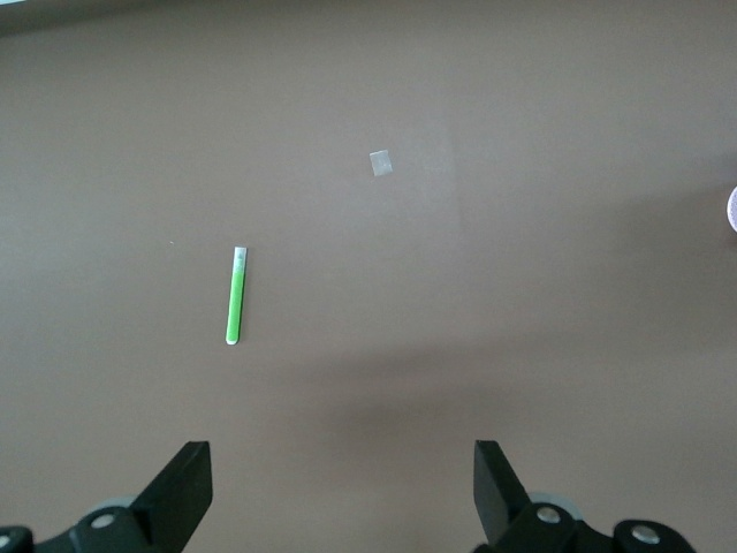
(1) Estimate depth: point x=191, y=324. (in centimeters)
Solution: about 61.2 cm
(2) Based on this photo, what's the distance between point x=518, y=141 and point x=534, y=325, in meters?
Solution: about 0.236 m
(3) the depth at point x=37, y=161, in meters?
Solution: about 0.613 m
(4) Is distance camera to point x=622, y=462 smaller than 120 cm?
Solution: yes
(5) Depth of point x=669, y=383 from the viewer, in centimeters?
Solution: about 56.8 cm
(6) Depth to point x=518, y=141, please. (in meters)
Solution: about 0.563 m
